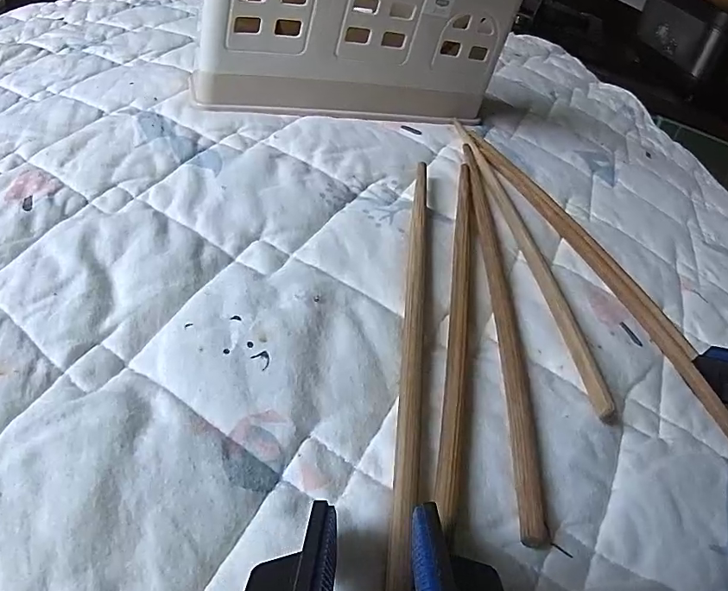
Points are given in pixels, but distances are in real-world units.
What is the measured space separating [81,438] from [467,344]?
0.426 ft

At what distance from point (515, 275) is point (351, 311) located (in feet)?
0.268

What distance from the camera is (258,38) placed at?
0.267 m

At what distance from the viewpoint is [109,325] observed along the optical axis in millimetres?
162

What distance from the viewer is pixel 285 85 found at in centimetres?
29.1

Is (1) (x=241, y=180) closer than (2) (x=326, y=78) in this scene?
Yes

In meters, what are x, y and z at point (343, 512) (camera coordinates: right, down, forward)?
(-0.006, 0.057, 0.133)

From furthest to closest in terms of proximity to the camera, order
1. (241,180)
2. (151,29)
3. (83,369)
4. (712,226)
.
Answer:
(151,29)
(712,226)
(241,180)
(83,369)

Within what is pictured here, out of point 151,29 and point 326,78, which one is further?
point 151,29

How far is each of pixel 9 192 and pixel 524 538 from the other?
0.824 feet

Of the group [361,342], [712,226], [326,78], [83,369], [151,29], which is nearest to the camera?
[83,369]

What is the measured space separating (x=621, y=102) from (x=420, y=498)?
0.568 metres

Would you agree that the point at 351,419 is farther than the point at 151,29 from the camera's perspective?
No

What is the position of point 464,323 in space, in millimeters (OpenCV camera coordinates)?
(36, 10, 191)

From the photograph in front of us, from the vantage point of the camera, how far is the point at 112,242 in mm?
191

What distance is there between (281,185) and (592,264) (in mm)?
155

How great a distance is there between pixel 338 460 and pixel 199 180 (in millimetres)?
148

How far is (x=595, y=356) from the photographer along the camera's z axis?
7.82 inches

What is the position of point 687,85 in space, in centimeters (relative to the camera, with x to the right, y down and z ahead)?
(69.4, -49.3, 95.1)

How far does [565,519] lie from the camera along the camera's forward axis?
5.63 inches

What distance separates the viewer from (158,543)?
11.4cm

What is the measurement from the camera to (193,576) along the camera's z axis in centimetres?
11.0

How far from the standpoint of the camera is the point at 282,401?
0.154m
